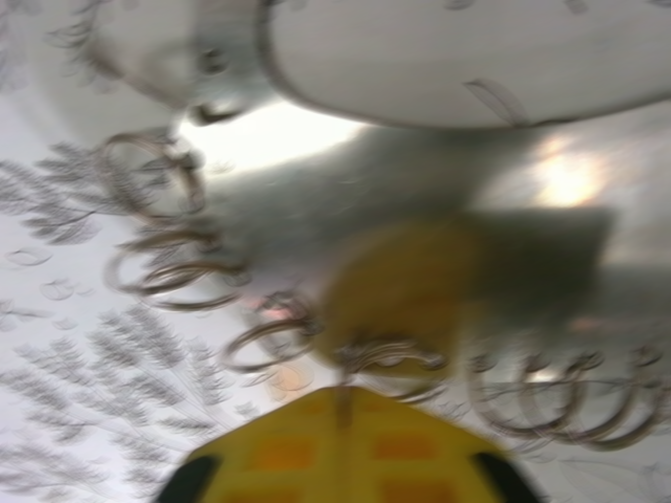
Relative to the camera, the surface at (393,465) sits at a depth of 6.1 cm.
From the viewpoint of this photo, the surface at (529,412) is 9.2 cm away.
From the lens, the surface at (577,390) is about 8.8 cm away.
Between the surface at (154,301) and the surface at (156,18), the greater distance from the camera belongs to the surface at (154,301).
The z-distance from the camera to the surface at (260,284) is 9.5 cm.
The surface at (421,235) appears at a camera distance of 8.1 cm.
